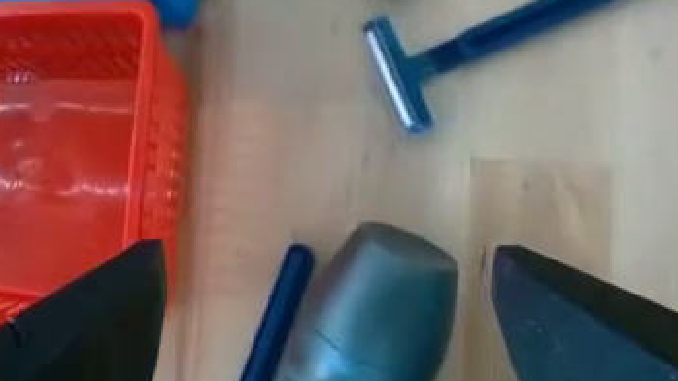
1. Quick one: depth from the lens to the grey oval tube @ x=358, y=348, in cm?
about 17.9 cm
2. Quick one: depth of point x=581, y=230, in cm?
about 21.1 cm
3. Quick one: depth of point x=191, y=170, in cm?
about 23.5 cm
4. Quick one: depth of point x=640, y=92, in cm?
about 21.1 cm
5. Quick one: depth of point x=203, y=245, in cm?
about 23.2 cm
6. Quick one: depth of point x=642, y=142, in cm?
about 21.0 cm
